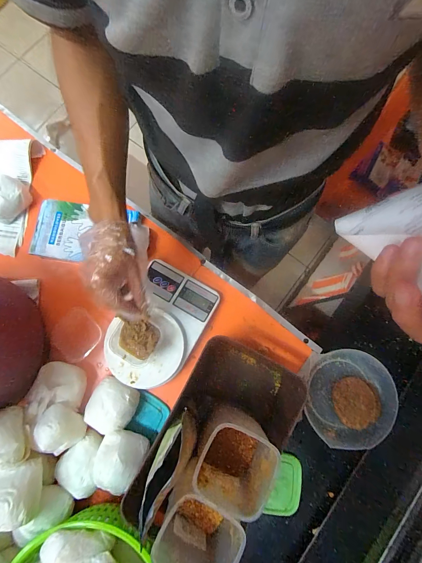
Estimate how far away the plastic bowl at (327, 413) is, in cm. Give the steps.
Endpoints: (351, 349), (351, 450)
Physical span ≈ 17.5 cm
Apparent span = 450 - 349 = 101 px
Focal length ≈ 270 px
Distance = focal length * physical span / apparent span = 270 * 17.5 / 101 = 46.8 cm
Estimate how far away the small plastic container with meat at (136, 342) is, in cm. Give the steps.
Endpoints: (118, 338), (159, 338)
Physical span ≈ 7.0 cm
Apparent span = 159 - 118 = 41 px
Distance = focal length * physical span / apparent span = 270 * 7.0 / 41 = 46.1 cm
